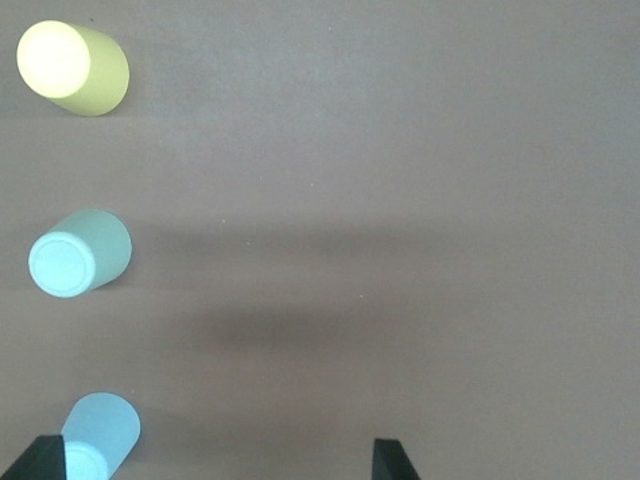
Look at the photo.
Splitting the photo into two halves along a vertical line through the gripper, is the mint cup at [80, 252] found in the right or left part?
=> left
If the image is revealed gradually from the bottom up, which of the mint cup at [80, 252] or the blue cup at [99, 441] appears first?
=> the blue cup
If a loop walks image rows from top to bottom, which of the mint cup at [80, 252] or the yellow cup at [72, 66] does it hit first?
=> the yellow cup
